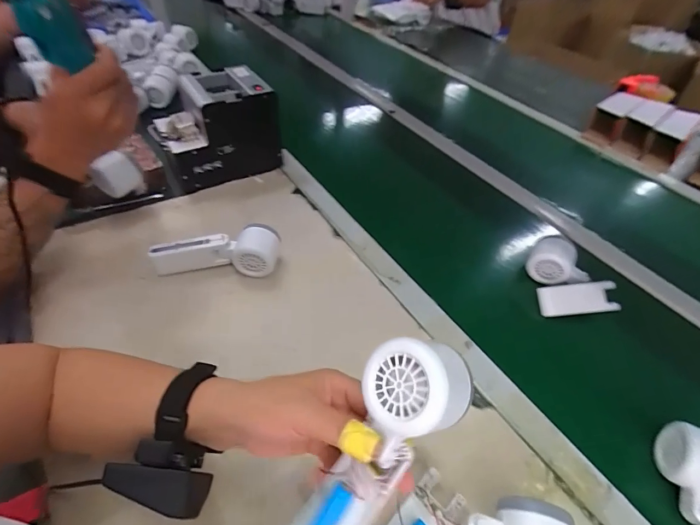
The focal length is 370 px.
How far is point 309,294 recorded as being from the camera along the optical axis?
0.520 meters

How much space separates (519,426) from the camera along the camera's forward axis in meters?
0.395

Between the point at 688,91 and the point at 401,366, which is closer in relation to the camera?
the point at 401,366

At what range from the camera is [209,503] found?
1.086ft

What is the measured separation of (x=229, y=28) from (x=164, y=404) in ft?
4.485

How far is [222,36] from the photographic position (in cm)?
136.4

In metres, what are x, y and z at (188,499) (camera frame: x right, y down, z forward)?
(-0.109, 0.160, 0.252)

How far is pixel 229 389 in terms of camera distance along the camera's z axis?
0.913ft

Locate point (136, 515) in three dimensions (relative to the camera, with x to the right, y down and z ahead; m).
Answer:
(-0.182, 0.217, 0.318)

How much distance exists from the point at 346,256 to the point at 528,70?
1.117m

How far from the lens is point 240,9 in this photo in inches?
46.93

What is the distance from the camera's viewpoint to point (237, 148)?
23.97 inches

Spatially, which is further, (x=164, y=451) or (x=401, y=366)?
(x=164, y=451)

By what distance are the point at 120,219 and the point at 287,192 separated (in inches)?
10.15

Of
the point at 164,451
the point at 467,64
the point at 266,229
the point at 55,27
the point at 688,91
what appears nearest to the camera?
the point at 164,451

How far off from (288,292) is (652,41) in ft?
7.446

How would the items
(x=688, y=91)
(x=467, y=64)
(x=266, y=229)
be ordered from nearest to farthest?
(x=266, y=229)
(x=467, y=64)
(x=688, y=91)

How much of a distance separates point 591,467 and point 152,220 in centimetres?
64.7

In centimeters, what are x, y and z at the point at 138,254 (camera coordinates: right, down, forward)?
(-28.9, -1.1, 50.8)

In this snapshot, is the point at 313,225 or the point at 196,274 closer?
the point at 196,274

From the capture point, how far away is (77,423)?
0.971ft

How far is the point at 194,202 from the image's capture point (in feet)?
1.993

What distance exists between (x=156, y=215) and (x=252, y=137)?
0.646 feet
